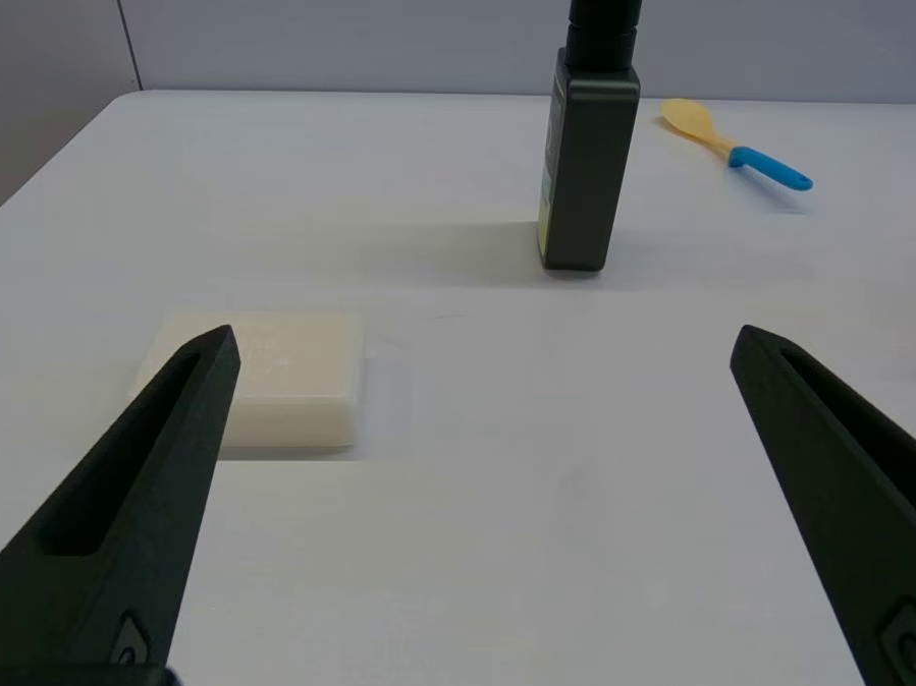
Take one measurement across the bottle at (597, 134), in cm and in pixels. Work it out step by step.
Physical span ≈ 3.9 cm
Endpoints: (548, 129), (629, 138)
Span in pixels = √((629 - 548)² + (138 - 129)²) = 81 px
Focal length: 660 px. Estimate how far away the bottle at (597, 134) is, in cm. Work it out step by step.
Depth = focal length × physical span / span in pixels = 660 × 3.9 / 81 = 31.8 cm
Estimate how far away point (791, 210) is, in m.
0.429
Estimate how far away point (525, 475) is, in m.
0.251
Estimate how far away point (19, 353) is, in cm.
30.2
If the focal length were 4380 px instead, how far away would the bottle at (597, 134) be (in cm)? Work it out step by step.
Depth = focal length × physical span / span in pixels = 4380 × 3.9 / 81 = 210.9 cm
